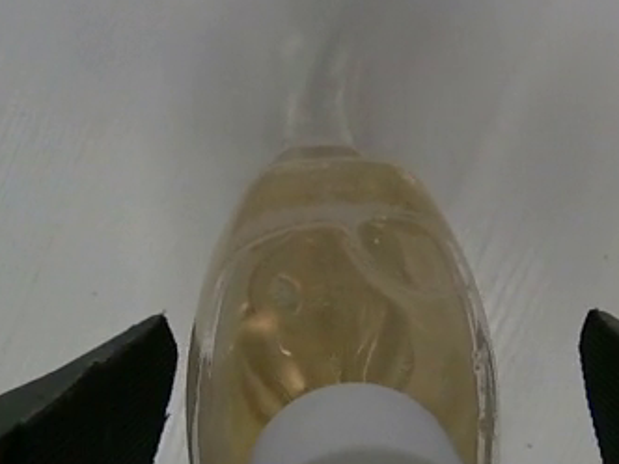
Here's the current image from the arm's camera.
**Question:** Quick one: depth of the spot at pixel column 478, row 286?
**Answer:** 10.1 in

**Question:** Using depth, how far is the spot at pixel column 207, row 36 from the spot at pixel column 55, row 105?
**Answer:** 2.2 in

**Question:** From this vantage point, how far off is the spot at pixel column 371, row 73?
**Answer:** 9.8 in

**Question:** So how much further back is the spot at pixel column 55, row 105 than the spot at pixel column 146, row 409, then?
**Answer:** 4.6 in

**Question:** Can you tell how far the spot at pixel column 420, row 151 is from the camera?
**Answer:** 9.9 in

